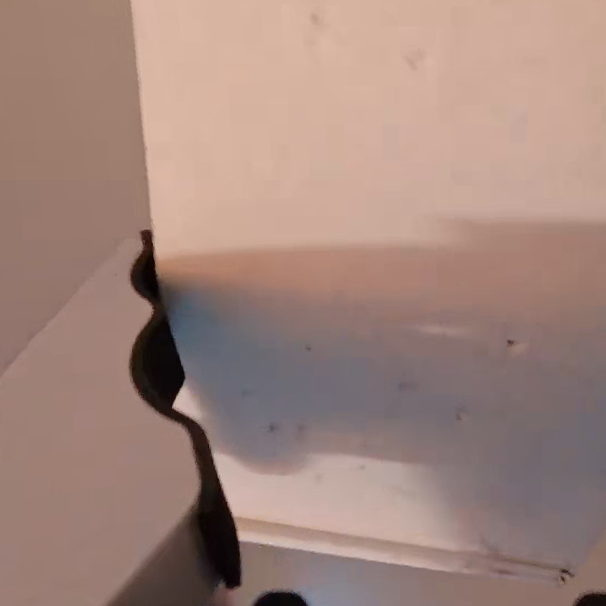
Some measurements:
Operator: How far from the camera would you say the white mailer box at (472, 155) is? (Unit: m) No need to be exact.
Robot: around 0.09 m
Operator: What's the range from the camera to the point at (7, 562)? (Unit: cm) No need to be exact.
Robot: around 7 cm
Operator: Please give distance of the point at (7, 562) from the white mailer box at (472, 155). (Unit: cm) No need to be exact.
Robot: around 8 cm
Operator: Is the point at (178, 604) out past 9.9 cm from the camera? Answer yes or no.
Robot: no
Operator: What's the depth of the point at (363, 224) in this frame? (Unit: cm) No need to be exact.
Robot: around 10 cm
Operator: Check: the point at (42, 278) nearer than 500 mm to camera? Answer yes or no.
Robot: yes
